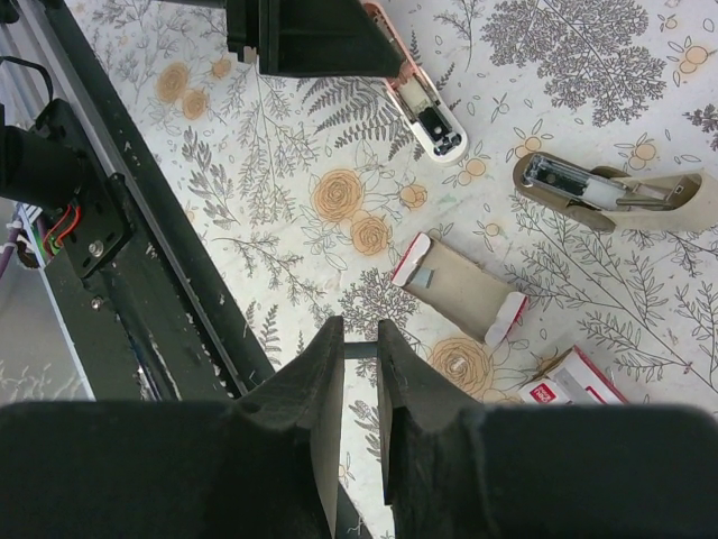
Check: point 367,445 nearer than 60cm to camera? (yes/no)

yes

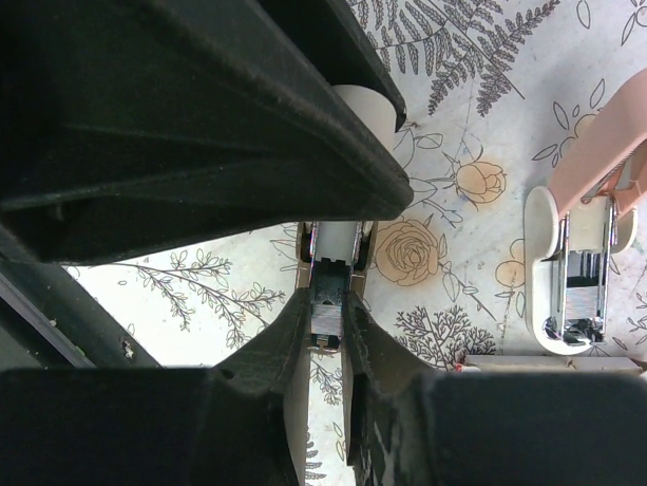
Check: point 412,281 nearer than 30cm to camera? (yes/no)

yes

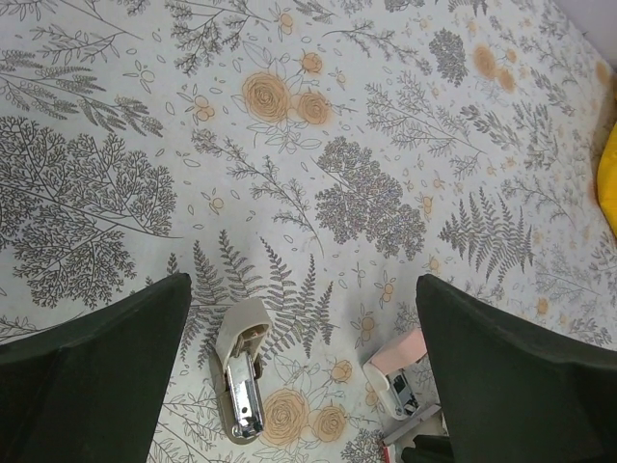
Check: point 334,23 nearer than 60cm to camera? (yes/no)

yes

